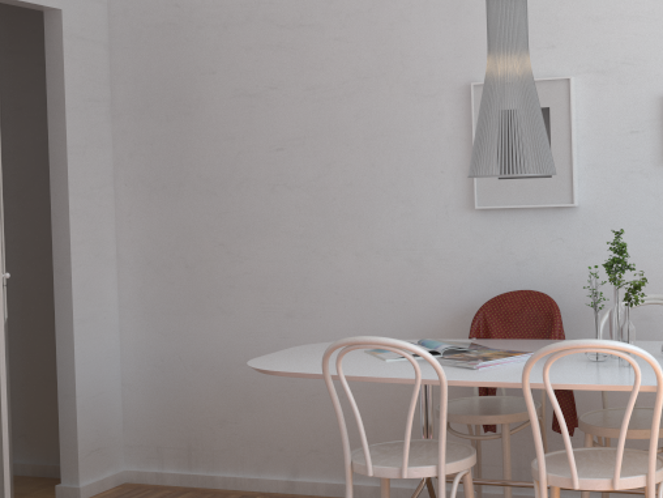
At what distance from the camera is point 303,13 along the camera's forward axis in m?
5.13

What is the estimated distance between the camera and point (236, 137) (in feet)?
17.4

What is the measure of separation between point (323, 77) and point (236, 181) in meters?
0.63

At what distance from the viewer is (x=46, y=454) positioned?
19.3 feet

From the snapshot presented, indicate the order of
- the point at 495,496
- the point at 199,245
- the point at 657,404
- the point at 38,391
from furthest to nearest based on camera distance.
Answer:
the point at 38,391
the point at 199,245
the point at 495,496
the point at 657,404

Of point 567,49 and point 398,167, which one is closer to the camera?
point 567,49

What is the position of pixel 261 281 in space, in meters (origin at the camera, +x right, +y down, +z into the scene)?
(-0.31, 0.15, 5.30)

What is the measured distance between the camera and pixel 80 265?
17.7 ft

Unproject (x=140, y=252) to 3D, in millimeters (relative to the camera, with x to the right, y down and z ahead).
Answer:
(-896, 16, 5573)

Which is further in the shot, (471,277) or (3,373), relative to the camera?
(471,277)

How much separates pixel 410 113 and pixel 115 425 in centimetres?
207

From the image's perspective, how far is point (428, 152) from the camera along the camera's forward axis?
4.91m

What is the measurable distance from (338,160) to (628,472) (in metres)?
2.25

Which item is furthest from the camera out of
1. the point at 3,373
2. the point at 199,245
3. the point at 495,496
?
the point at 199,245

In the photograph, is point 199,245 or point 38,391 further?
point 38,391

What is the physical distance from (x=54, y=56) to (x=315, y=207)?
4.47 ft

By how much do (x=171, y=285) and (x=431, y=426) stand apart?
1950 mm

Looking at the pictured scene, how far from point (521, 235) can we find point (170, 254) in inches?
67.2

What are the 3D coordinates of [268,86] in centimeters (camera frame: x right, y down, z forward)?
(-28, -73, 523)

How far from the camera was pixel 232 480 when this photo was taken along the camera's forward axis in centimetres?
540

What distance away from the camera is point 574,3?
4596 millimetres

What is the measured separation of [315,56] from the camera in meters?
5.12

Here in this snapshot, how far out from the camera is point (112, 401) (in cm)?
560
